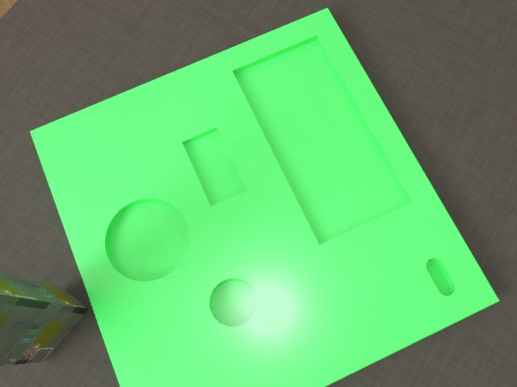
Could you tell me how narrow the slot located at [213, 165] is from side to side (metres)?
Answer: 0.021
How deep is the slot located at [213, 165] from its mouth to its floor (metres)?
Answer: 0.004
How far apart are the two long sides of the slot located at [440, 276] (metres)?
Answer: 0.009
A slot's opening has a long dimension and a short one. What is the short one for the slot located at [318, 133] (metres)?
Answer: 0.054
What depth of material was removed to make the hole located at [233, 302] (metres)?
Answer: 0.009
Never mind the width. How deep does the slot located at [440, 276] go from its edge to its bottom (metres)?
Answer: 0.006
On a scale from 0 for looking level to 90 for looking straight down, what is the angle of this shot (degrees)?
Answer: 74
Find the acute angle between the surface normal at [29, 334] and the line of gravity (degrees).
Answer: 90
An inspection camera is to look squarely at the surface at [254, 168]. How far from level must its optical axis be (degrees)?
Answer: 90
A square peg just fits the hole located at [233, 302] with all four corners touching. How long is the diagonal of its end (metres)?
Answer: 0.024
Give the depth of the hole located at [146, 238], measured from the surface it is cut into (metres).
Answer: 0.007
